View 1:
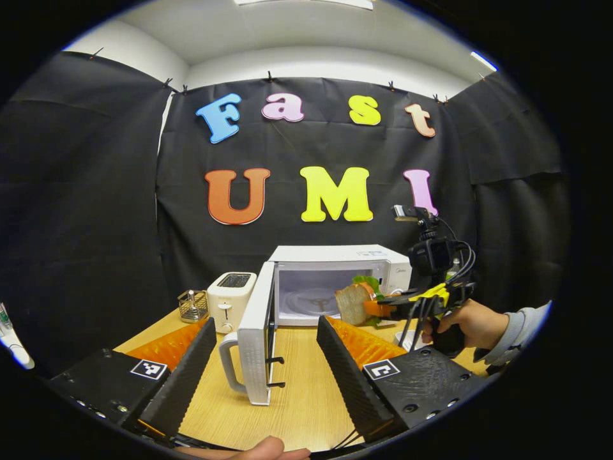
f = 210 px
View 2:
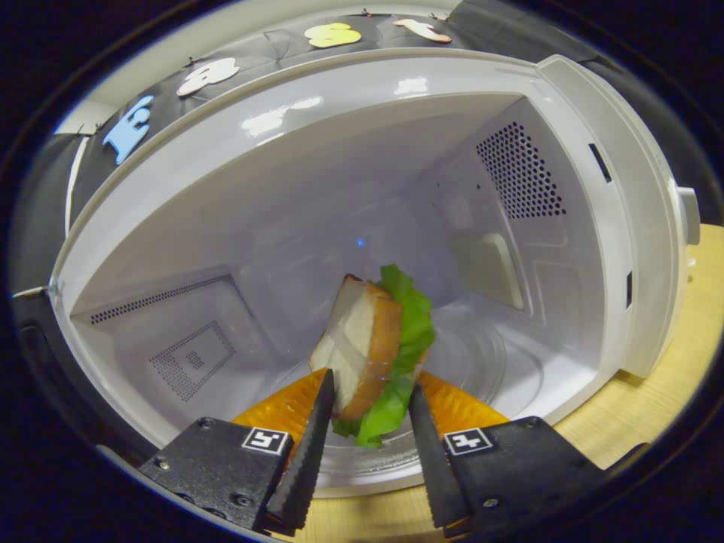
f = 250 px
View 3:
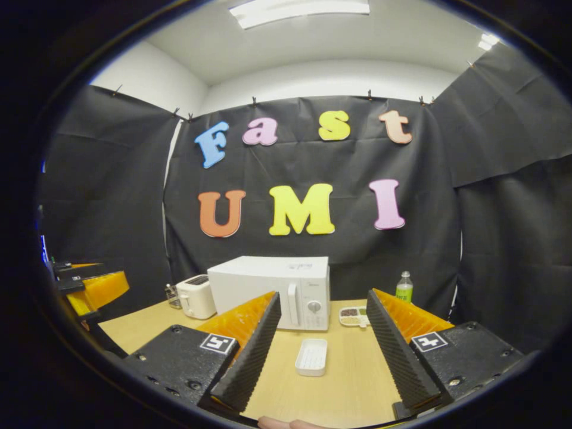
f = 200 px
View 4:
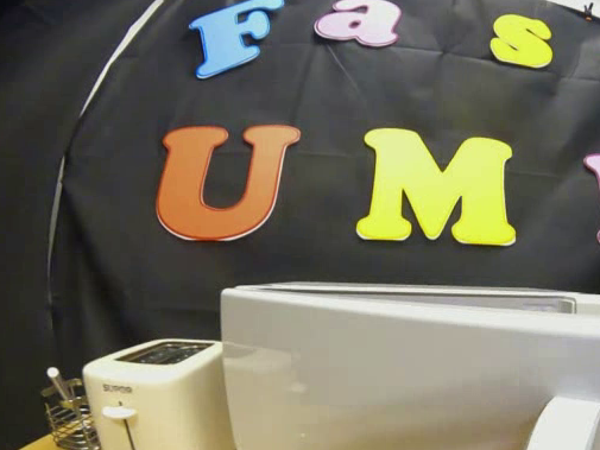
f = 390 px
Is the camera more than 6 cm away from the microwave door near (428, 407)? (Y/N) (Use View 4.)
Y
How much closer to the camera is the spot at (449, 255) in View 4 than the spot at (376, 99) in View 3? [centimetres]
27.8 cm
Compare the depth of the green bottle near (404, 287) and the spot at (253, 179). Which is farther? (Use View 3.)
the spot at (253, 179)
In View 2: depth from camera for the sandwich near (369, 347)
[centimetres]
10.7 cm
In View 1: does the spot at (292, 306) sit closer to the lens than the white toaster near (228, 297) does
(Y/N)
N
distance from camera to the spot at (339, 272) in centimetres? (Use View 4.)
73.4 cm
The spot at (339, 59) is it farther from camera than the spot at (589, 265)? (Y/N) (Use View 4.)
Y
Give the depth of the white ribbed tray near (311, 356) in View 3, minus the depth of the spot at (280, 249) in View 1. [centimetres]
-36.4 cm
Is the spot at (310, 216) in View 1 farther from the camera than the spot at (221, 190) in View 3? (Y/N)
N
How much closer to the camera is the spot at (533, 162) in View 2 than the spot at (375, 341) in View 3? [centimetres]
33.1 cm
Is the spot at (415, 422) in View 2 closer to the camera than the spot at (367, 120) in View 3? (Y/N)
Y
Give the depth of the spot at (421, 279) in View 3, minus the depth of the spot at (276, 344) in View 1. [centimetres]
30.8 cm
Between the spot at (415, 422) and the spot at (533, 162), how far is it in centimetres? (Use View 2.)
14.9 cm
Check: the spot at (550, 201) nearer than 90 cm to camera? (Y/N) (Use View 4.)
Y
